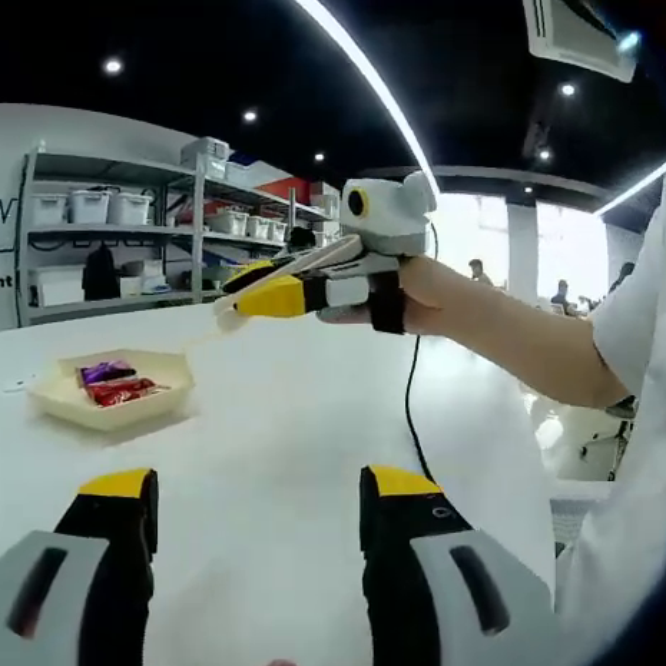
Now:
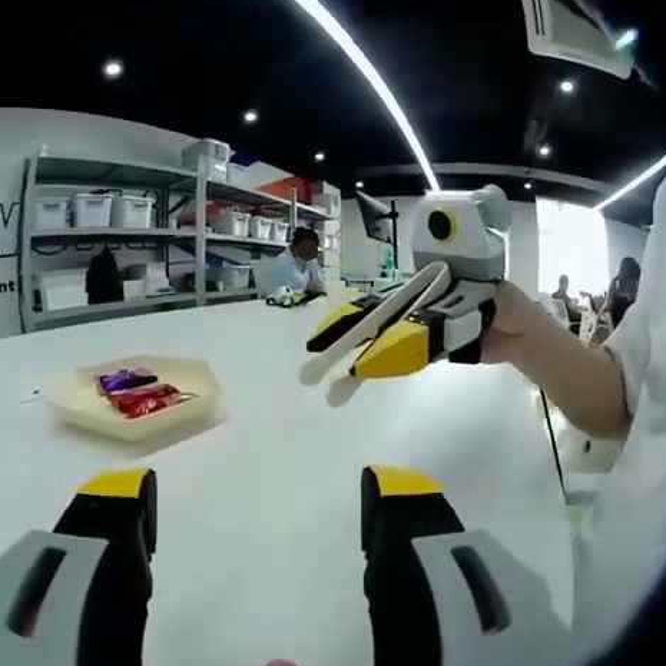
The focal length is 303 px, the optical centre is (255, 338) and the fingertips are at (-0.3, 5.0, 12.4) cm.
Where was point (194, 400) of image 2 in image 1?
[166, 392]
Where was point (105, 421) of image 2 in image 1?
[81, 412]
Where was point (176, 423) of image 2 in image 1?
[147, 413]
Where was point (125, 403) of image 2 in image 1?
[101, 394]
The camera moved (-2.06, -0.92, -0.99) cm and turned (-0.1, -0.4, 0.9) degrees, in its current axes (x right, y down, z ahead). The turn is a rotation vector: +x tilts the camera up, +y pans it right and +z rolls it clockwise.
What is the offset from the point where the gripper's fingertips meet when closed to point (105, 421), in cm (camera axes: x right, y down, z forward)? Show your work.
In image 1: (81, 412)
Lens distortion: too large to triangulate
Depth by eye ~ 25.4 cm
Right of the camera ~ -14.3 cm
Down from the camera ~ 7.9 cm
From the fingertips = (right, down, depth) - fingertips = (-14.3, 7.9, 25.4) - (-0.3, 5.0, 12.4) = (-14.0, 2.9, 13.0) cm
Between the fingers? no
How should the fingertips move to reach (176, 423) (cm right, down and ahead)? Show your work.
In image 1: (147, 413)
Lens distortion: too large to triangulate
Depth by eye ~ 29.3 cm
Right of the camera ~ -8.1 cm
Down from the camera ~ 8.7 cm
From the fingertips = (right, down, depth) - fingertips = (-8.1, 8.7, 29.3) - (-0.3, 5.0, 12.4) = (-7.8, 3.7, 16.9) cm
Between the fingers? no
